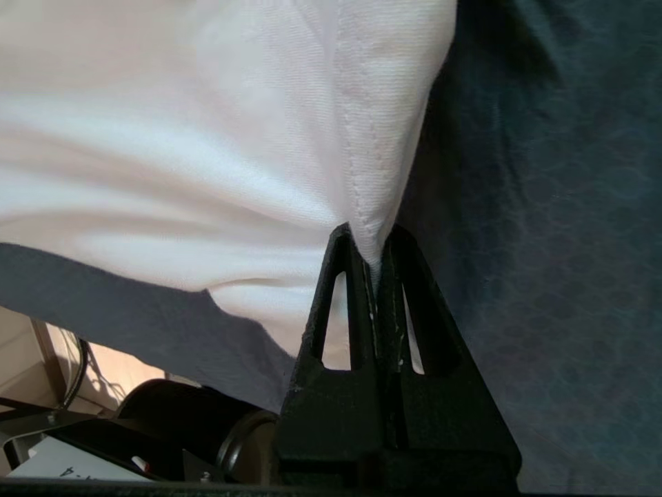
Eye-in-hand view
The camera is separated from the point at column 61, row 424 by forty-nine centimetres.
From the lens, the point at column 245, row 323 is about twenty-one centimetres away.
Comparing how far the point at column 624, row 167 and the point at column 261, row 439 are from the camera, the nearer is the point at column 624, row 167.
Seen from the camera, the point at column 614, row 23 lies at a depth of ten centimetres.
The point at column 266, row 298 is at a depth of sixteen centimetres.
